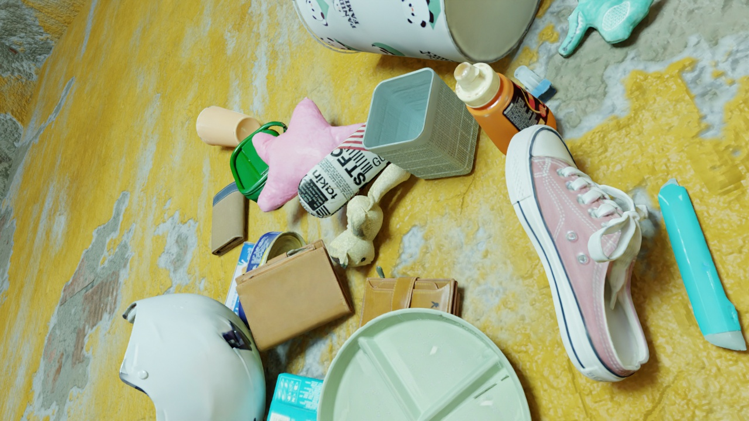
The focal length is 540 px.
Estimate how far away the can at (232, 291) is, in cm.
81.5
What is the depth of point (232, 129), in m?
0.980
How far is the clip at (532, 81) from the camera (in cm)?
61.2
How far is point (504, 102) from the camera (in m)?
0.511
